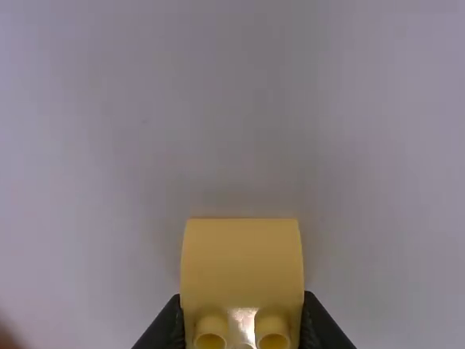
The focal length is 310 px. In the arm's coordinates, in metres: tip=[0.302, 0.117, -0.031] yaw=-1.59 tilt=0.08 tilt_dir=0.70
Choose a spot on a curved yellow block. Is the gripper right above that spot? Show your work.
Curved yellow block: at (241, 265)
Where the gripper would land: (244, 310)
Gap right in the picture ≈ 0.000 m
Gap up in the picture ≈ 0.021 m
Picture right, in the arm's axes = (cos(yaw), sin(yaw)) = (cos(-1.59), sin(-1.59)) = (-0.019, -1.000)
Picture up, in the arm's axes = (-sin(yaw), cos(yaw)) = (1.000, -0.019)
Move = gap right · picture right + gap up · picture up = 0.000 · (-0.019, -1.000) + 0.021 · (1.000, -0.019) = (0.021, 0.000) m
New position = tip + move = (0.302, 0.117) + (0.021, 0.000) = (0.323, 0.117) m
Distance to move = √(0.021² + 0.000²) = 0.021 m
Lined up (within 0.02 m)? 0.021 ≥ 0.02, so no
